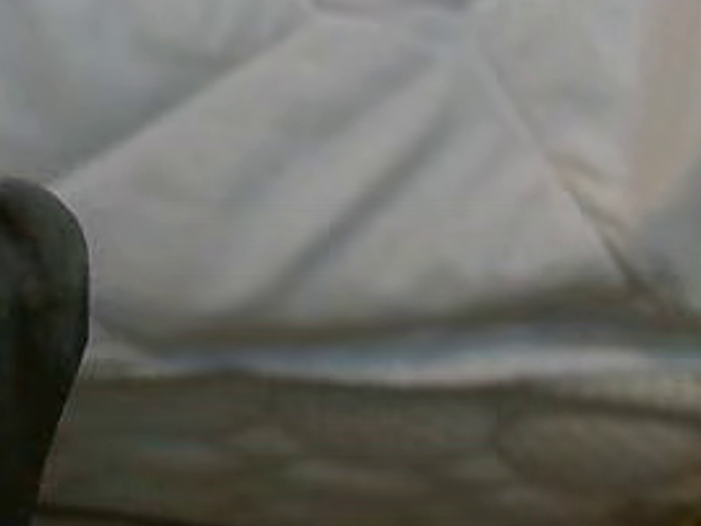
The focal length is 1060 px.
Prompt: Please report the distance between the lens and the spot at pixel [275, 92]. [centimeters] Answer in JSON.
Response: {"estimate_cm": 24.6}

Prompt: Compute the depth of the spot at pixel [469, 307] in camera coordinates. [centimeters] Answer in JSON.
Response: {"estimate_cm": 27.0}

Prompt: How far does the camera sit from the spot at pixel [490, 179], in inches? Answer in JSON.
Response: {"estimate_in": 10.0}

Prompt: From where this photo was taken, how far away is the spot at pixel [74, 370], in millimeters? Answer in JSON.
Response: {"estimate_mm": 100}

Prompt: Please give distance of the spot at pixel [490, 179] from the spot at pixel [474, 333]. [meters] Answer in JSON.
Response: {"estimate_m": 0.046}

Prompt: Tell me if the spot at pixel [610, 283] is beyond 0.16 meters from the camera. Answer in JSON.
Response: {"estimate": true}

